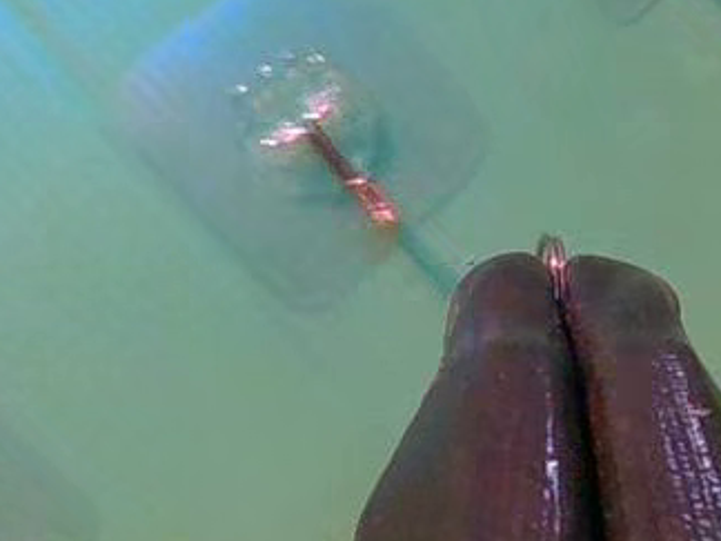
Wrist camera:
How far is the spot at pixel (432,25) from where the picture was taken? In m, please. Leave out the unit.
0.196

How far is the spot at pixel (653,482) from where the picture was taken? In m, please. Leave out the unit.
0.063

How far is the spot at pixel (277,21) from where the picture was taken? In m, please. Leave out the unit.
0.189

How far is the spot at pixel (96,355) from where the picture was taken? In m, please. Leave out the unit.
0.190

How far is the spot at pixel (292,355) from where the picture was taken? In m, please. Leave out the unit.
0.197

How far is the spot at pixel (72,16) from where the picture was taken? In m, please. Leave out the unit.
0.182

